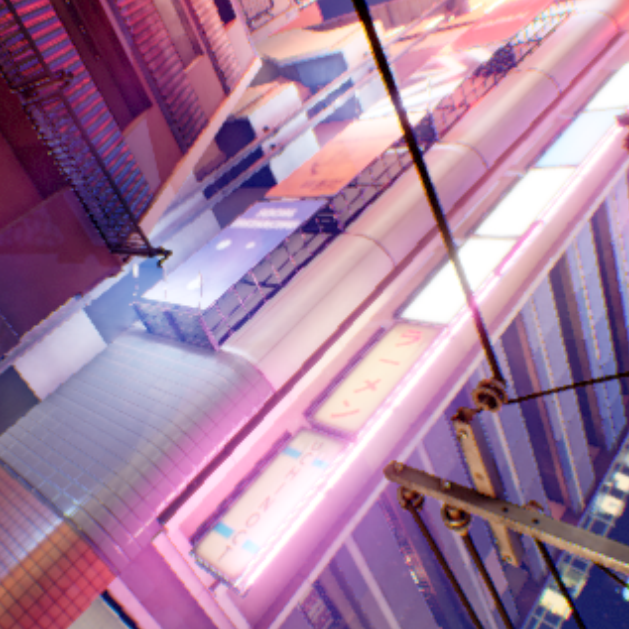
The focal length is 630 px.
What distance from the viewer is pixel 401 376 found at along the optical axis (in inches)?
526

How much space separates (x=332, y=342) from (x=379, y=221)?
12.0 ft

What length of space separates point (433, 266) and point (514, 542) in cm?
1344

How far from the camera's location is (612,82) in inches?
843

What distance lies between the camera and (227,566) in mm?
10888

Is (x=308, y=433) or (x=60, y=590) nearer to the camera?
(x=60, y=590)

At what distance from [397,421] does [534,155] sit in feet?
29.7

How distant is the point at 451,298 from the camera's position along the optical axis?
15.0 metres

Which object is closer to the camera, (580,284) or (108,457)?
(108,457)

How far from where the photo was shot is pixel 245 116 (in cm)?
1812

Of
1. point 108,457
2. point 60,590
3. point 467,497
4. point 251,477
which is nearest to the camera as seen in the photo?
point 467,497

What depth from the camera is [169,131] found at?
11913 mm

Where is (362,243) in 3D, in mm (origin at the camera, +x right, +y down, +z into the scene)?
(1043, -1685, 15176)

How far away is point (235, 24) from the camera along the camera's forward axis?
56.6 feet

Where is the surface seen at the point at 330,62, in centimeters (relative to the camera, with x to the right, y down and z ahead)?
(43, -858, 2181)

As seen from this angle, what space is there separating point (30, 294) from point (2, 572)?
5.10 m

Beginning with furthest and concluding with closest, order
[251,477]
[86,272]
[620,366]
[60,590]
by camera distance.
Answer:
1. [620,366]
2. [251,477]
3. [60,590]
4. [86,272]

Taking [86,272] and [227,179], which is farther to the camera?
[227,179]

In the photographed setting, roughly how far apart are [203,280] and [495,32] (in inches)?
543

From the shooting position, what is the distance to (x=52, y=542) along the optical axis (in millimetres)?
10400

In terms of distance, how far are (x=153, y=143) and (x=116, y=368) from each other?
5.73m

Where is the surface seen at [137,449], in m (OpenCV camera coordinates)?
(-3.35, 2.53, 11.61)

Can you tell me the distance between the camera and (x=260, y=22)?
1943cm
